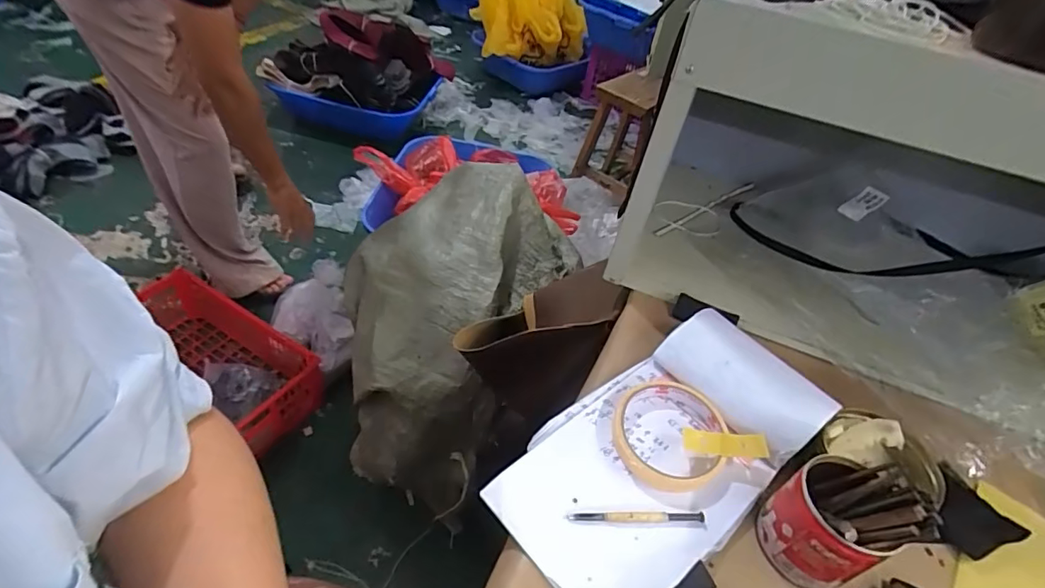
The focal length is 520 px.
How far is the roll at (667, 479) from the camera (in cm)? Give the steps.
Edges: (611, 430), (729, 430)
Real size across the line of sight ~ 9.1 cm
Apparent size = 729 - 611 = 118 px
Depth = focal length * real size / apparent size = 520 * 9.1 / 118 = 40.1 cm
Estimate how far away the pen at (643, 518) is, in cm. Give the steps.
Edges: (567, 517), (704, 517)
Real size across the line of sight ~ 9.5 cm
Apparent size = 704 - 567 = 137 px
Depth = focal length * real size / apparent size = 520 * 9.5 / 137 = 36.1 cm
